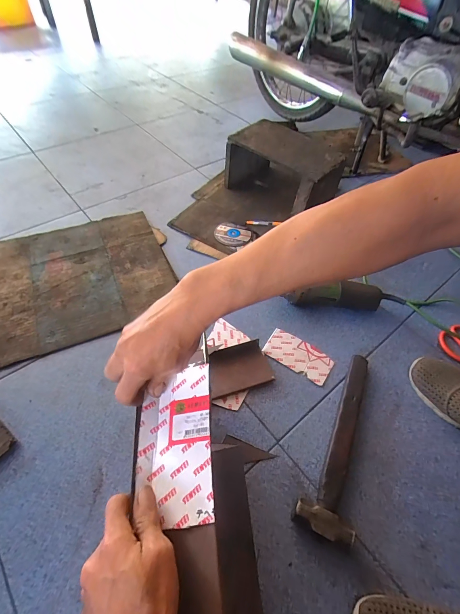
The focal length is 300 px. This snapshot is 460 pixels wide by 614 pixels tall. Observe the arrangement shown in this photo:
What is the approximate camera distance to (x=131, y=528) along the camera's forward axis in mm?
271

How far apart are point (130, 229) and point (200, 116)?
0.86m

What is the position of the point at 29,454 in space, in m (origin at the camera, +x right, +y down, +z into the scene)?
(-0.322, 0.236, 0.478)

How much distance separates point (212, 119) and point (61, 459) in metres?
1.39

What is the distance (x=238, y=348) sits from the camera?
591 millimetres

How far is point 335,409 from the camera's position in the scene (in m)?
0.55

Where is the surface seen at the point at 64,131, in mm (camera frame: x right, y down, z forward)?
(-685, -726, 1235)

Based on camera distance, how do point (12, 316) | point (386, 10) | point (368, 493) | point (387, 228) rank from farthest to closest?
point (386, 10)
point (12, 316)
point (368, 493)
point (387, 228)

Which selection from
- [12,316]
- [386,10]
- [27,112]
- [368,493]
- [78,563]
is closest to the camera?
[78,563]

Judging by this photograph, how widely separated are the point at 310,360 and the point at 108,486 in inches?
16.27

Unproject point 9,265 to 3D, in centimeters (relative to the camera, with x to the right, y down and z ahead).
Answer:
(-52.6, -10.0, 71.2)

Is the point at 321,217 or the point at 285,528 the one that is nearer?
the point at 321,217

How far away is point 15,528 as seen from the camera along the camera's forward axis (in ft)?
1.38

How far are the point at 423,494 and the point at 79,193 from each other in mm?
1117

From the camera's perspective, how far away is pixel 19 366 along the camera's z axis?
0.56m

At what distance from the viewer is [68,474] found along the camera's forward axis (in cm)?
46.6

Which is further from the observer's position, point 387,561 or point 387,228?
point 387,561

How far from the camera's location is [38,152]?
3.534ft

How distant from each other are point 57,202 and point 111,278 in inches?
15.41

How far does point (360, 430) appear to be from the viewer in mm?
527

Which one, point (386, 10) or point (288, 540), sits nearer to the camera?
point (288, 540)

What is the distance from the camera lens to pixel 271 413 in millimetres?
541

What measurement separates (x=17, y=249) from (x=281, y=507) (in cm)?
80.7
